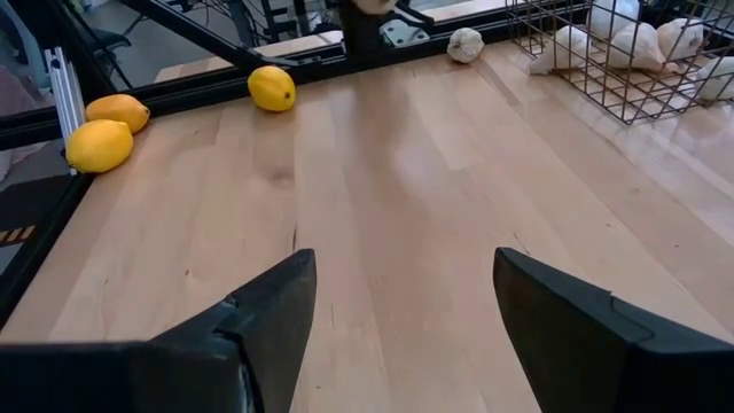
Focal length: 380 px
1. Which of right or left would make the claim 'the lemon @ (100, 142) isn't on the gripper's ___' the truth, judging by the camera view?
right
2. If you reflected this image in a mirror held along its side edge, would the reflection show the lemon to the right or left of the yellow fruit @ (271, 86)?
right
